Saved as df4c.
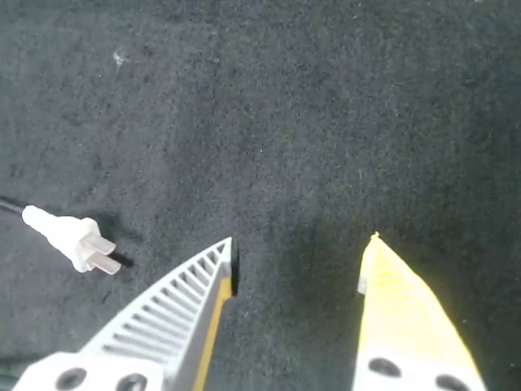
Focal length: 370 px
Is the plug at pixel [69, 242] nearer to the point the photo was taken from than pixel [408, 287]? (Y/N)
N
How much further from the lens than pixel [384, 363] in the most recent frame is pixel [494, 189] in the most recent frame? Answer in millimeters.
82 mm
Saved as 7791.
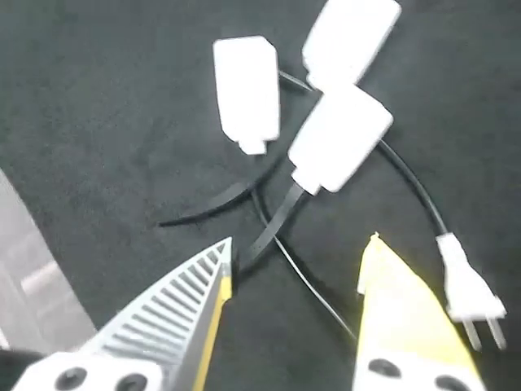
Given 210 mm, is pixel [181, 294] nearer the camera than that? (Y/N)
Y
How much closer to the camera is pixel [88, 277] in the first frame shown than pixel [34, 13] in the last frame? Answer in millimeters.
71 mm
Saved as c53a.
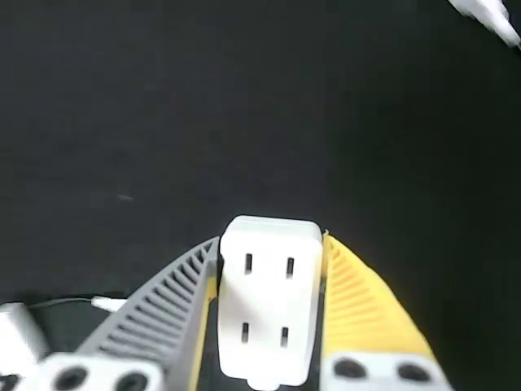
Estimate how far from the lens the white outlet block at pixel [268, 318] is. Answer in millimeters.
130 mm
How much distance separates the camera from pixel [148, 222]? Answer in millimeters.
296 mm
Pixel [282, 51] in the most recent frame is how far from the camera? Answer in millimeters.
287 mm
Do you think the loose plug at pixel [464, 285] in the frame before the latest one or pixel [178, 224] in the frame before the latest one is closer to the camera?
The loose plug at pixel [464, 285] in the frame before the latest one
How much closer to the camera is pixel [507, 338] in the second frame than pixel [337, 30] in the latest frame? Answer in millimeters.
91 mm
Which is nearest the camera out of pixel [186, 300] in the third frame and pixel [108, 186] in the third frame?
Pixel [186, 300] in the third frame
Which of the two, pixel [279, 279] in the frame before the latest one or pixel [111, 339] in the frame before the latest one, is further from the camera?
Pixel [279, 279] in the frame before the latest one
